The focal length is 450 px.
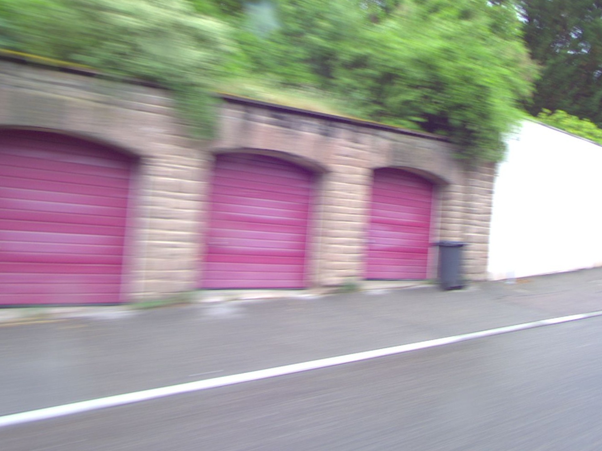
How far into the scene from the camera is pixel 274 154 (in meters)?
7.68

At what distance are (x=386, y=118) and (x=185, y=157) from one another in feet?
13.4

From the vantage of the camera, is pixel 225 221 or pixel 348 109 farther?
pixel 348 109

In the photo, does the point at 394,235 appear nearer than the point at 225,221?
No

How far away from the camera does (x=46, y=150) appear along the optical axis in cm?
591

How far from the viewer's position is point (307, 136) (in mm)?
7432

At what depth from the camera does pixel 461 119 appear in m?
8.89

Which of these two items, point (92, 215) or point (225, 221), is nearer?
point (92, 215)

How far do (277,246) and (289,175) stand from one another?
1.23 metres

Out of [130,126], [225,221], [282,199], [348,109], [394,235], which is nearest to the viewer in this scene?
[130,126]

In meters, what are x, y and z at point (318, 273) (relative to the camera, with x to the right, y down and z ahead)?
(0.30, 0.81, 7.84)

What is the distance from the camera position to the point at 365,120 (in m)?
8.12

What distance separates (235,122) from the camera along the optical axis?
6832 mm

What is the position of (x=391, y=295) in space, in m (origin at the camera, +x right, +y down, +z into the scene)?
(1.51, 1.12, 7.48)

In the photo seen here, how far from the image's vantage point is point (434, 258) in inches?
345

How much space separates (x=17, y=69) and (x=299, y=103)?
12.9ft

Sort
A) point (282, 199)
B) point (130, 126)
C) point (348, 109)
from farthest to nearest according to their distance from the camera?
point (348, 109) → point (282, 199) → point (130, 126)

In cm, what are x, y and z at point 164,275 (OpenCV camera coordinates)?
(-194, 68, 637)

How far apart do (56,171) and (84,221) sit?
74 centimetres

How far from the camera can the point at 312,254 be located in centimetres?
798

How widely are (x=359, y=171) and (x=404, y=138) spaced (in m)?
1.27

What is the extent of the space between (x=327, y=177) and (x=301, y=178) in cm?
48

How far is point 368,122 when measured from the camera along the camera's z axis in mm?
8137
